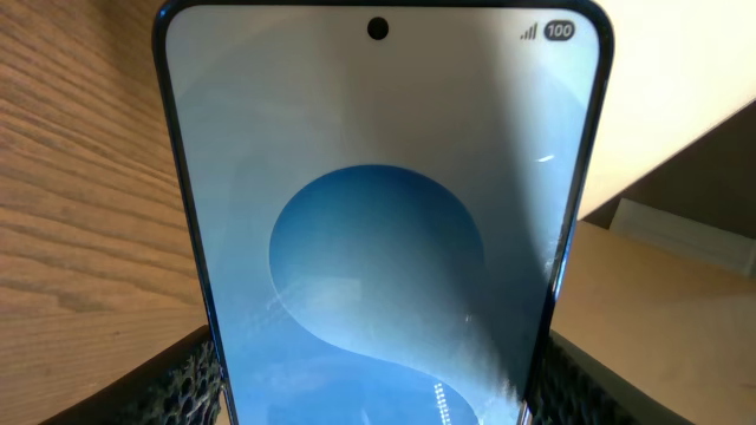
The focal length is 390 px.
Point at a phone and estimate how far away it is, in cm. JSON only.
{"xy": [382, 122], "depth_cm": 6.7}
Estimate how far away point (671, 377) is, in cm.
78.6
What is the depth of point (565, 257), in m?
0.08
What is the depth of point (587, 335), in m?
0.85
